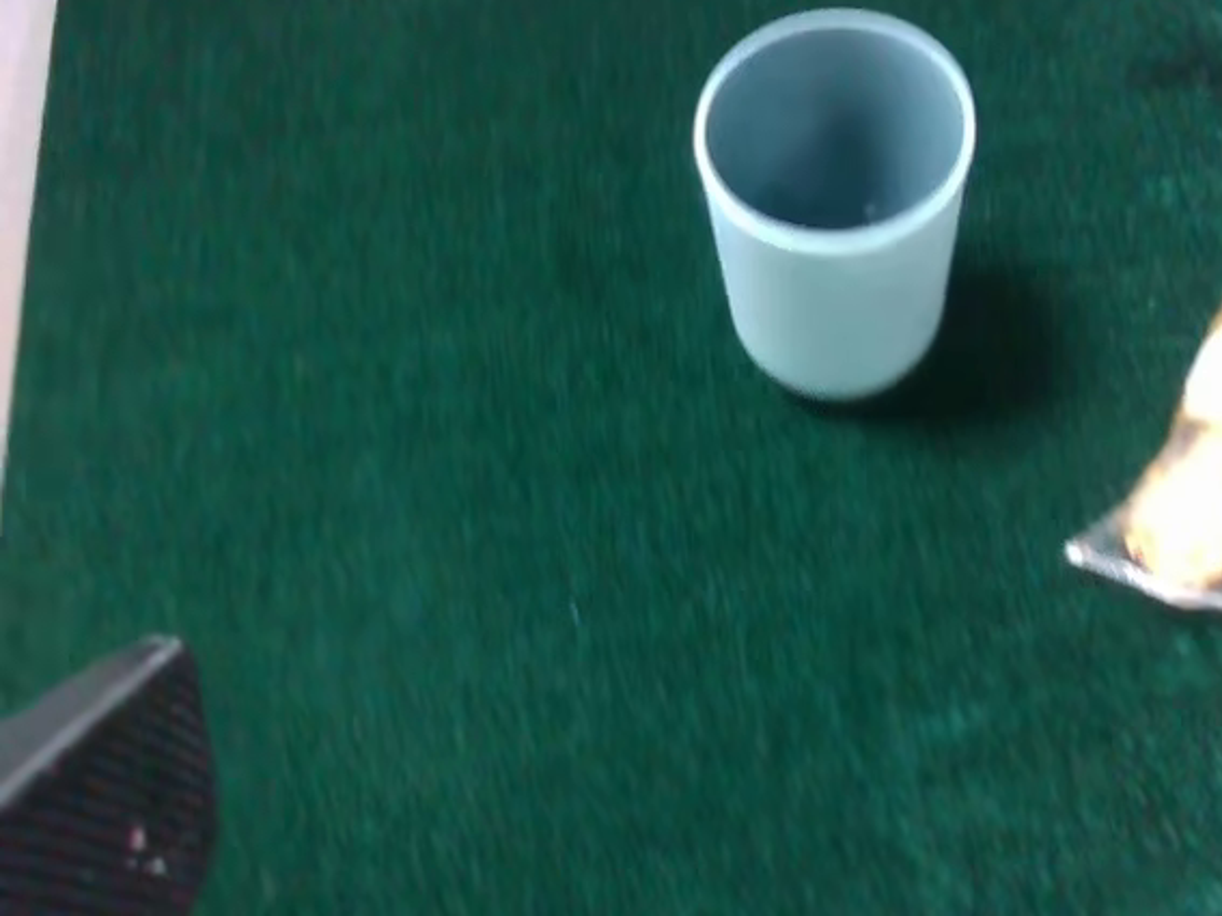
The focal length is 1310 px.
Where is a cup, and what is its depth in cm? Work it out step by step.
Pixel: (835, 119)
Opposite edges: (835, 9), (835, 399)
Size in the image = 399 - 9 = 390 px
Real size ≈ 11.6 cm
Depth = focal length × real size / size in the image = 1310 × 11.6 / 390 = 39.0 cm
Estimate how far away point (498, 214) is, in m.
0.46
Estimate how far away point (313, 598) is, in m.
0.41
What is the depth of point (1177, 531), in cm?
36.7
